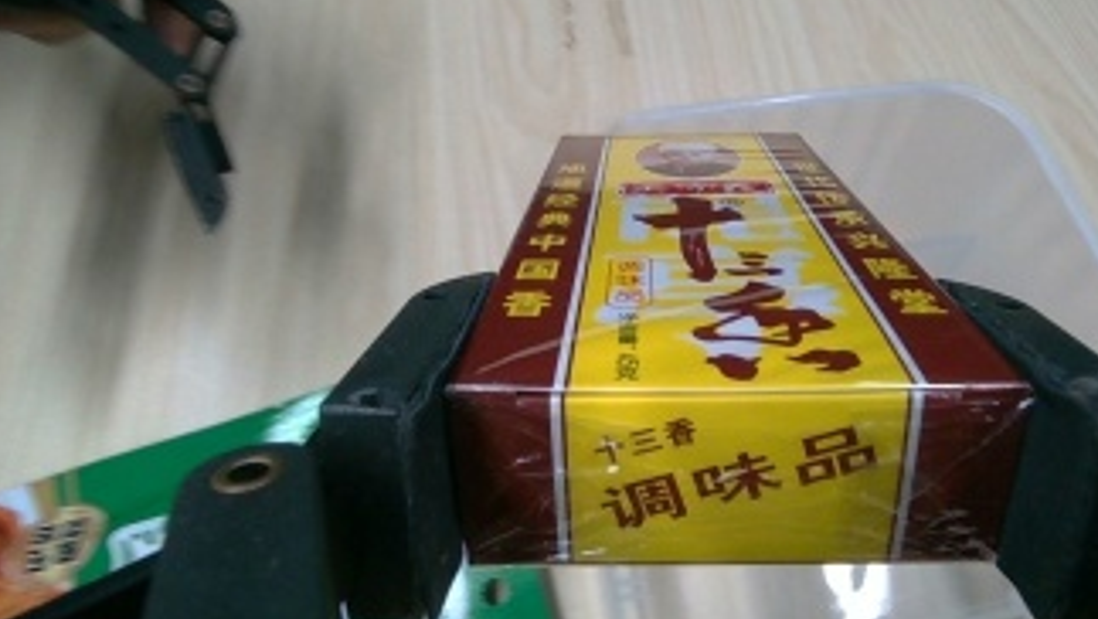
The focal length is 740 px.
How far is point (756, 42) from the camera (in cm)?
35.8
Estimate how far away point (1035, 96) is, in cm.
35.3
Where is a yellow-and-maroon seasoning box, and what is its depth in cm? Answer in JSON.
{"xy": [735, 399], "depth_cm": 7.4}
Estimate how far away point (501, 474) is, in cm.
7.7
